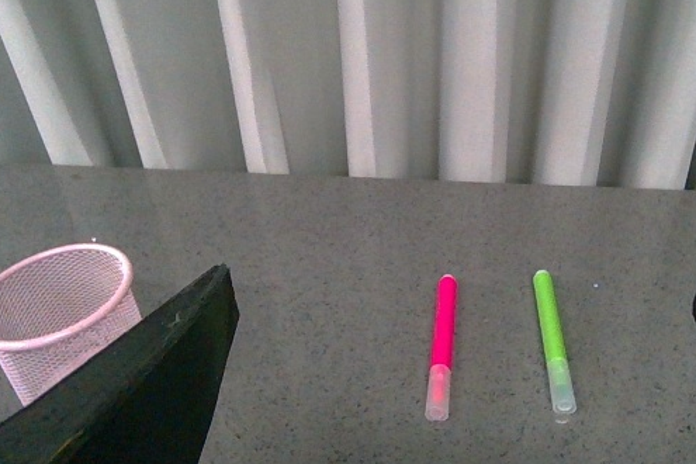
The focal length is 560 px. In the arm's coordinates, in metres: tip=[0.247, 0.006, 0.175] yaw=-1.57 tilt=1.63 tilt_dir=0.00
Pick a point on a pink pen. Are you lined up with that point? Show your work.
Pink pen: at (440, 346)
Spot straight below the gripper: below the picture
Gap right in the picture ~ 0.007 m
Gap up in the picture ~ 0.231 m
Picture right, in the arm's axes = (cos(yaw), sin(yaw)) = (cos(-1.57), sin(-1.57)) = (0.001, -1.000)
Picture up, in the arm's axes = (-sin(yaw), cos(yaw)) = (1.000, 0.001)
Move = gap right * picture right + gap up * picture up = 0.007 * (0.001, -1.000) + 0.231 * (1.000, 0.001) = (0.231, -0.007) m
Goal = tip + move = (0.247, 0.006) + (0.231, -0.007) = (0.478, -0.001) m
Length of the move = sqrt(0.231**2 + (-0.007)**2) = 0.231 m
Lined up (within 0.02 m)? 0.231 >= 0.02, so no
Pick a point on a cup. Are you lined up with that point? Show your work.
Cup: at (52, 317)
Spot straight below the gripper: below the picture
Gap right in the picture ~ -0.257 m
Gap up in the picture ~ 0.208 m
Picture right, in the arm's axes = (cos(yaw), sin(yaw)) = (cos(-1.57), sin(-1.57)) = (0.001, -1.000)
Picture up, in the arm's axes = (-sin(yaw), cos(yaw)) = (1.000, 0.001)
Move = gap right * picture right + gap up * picture up = -0.257 * (0.001, -1.000) + 0.208 * (1.000, 0.001) = (0.208, 0.257) m
Goal = tip + move = (0.247, 0.006) + (0.208, 0.257) = (0.455, 0.263) m
Length of the move = sqrt(0.208**2 + 0.257**2) = 0.331 m
Lined up (within 0.02 m)? 0.331 >= 0.02, so no
